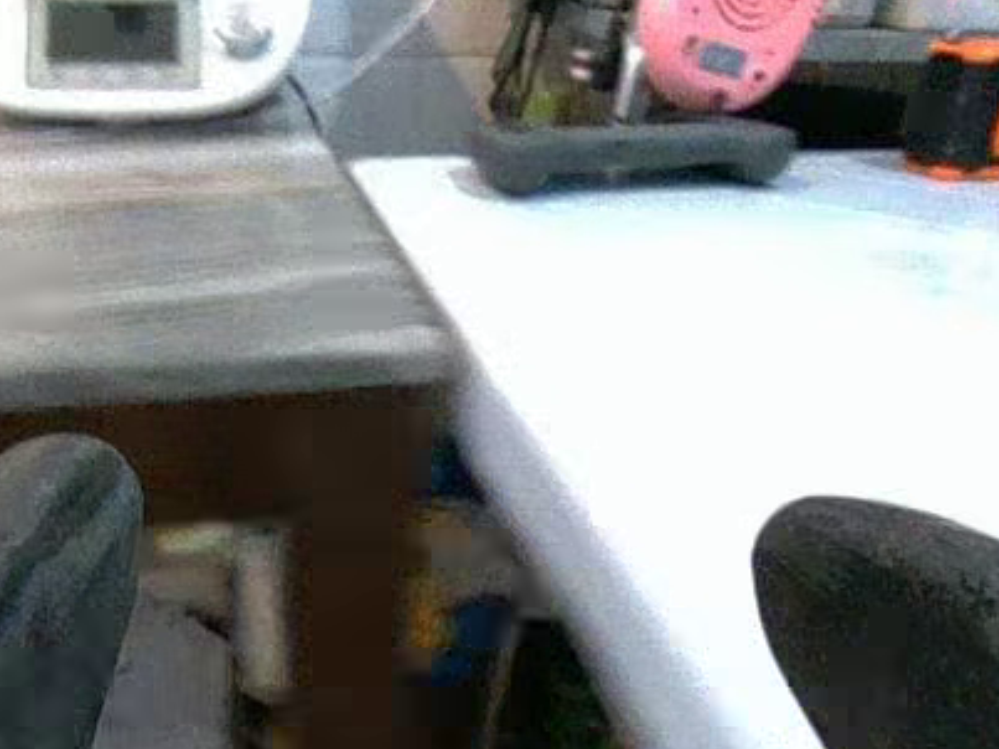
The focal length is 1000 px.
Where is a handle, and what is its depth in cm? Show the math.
Position in the image: (521, 162)
Endpoints: (474, 160), (794, 150)
Span in the image = √((794 − 474)² + (160 − 150)²) = 320 px
True span ≈ 21.4 cm
Depth = focal length × true span / span in the image = 1000 × 21.4 / 320 = 66.9 cm
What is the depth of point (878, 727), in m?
0.083
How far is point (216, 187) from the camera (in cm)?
61.3
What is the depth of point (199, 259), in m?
0.490
